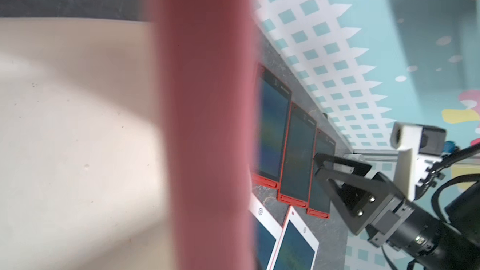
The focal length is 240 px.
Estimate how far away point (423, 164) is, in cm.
27.9
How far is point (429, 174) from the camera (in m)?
0.279
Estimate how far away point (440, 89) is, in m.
0.528
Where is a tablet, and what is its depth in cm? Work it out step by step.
Pixel: (294, 188)
Endpoints: (291, 204), (305, 112)
Apparent size = sqrt((305 - 291)^2 + (204 - 112)^2) = 93 px
Physical size: about 23.5 cm
Depth = focal length * physical size / apparent size = 240 * 23.5 / 93 = 60.6 cm
